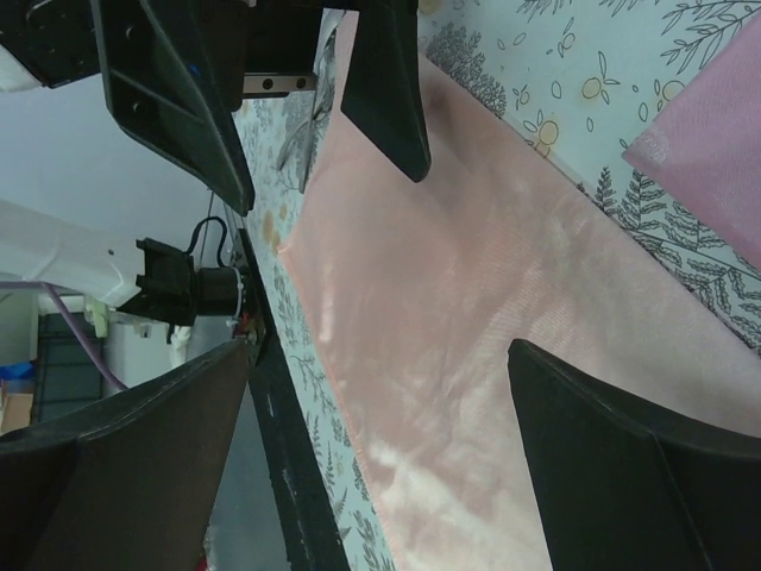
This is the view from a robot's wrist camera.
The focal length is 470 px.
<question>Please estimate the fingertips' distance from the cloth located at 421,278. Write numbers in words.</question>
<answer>Fourteen centimetres.</answer>
